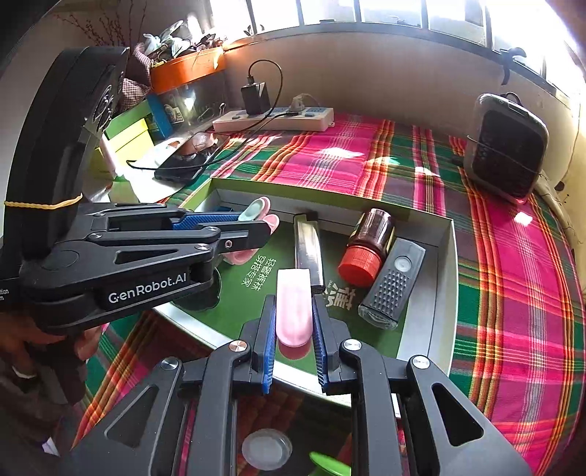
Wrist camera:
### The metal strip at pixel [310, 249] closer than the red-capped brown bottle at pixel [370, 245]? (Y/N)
N.

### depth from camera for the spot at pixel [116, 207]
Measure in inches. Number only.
4.5

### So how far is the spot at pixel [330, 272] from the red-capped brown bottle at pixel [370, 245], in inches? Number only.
1.6

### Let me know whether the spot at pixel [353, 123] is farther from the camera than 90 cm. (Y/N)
N.

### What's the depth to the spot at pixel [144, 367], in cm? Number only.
13.7

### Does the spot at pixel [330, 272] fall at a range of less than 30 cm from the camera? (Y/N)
Y.

